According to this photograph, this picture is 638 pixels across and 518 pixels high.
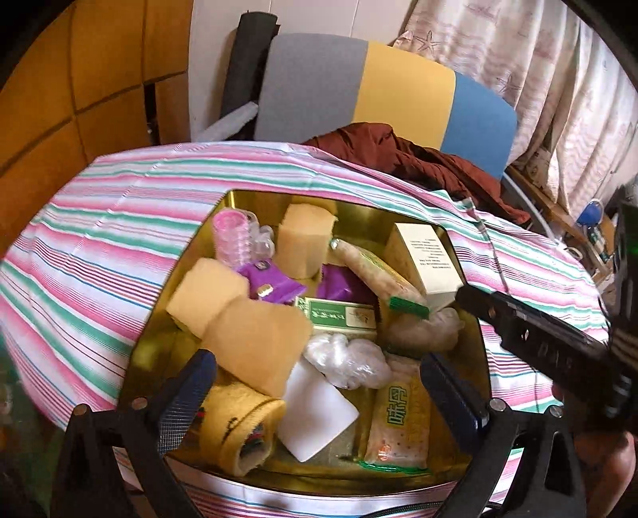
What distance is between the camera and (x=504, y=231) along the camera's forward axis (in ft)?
1.364

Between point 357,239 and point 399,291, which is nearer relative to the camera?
point 399,291

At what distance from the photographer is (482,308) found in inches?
5.13

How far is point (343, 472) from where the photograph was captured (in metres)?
0.145

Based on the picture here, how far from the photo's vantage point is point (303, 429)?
0.476ft

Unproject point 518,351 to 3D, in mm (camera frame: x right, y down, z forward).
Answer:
(95, 34, 82)

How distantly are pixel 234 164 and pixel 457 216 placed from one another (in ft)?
1.418

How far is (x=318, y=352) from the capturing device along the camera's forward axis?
0.171 meters

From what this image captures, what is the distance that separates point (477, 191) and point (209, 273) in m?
0.656

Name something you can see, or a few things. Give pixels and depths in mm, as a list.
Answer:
- dark red jacket [418,159]: 509 mm
- gold tin [393,218]: 280 mm

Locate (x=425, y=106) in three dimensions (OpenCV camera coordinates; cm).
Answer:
(42.3, -67.1, 70.9)

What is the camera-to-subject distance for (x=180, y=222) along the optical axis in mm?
294

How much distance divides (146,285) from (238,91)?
1.002m

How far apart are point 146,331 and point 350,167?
0.431 meters

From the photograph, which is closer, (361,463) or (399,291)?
(361,463)

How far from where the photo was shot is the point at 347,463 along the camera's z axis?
15.0 centimetres

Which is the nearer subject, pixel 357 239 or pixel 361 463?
pixel 361 463

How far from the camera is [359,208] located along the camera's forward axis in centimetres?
27.9
